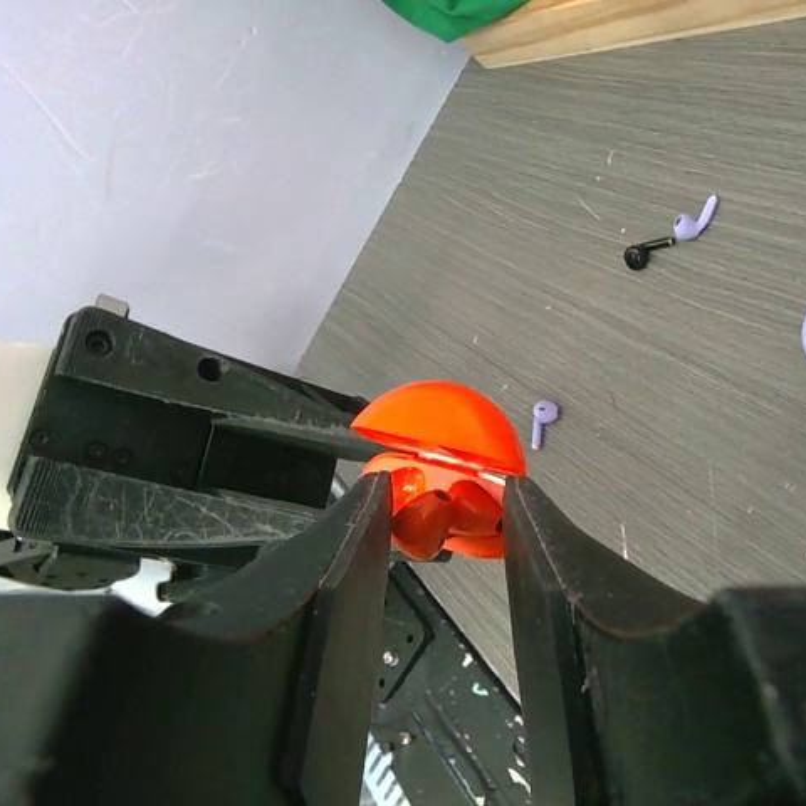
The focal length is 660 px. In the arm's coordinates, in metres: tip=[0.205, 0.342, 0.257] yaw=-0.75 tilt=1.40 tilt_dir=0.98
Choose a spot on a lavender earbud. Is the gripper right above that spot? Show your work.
Lavender earbud: at (544, 412)
Going straight down, the gripper lands at: (464, 495)
Gap right in the picture ≈ -0.124 m, ignoring height (the point only appears right of the landing spot because of the viewpoint)
Gap up in the picture ≈ 0.143 m
Picture right, in the arm's axes = (cos(yaw), sin(yaw)) = (cos(-0.75), sin(-0.75)) = (0.732, -0.682)
Picture up, in the arm's axes = (-sin(yaw), cos(yaw)) = (0.682, 0.732)
Move = gap right × picture right + gap up × picture up = -0.124 × (0.732, -0.682) + 0.143 × (0.682, 0.732) = (0.007, 0.189) m
New position = tip + move = (0.205, 0.342) + (0.007, 0.189) = (0.212, 0.531) m
Length of the move = √(0.007² + 0.189²) = 0.189 m
Lined up (within 0.02 m)? 0.189 ≥ 0.02, so no
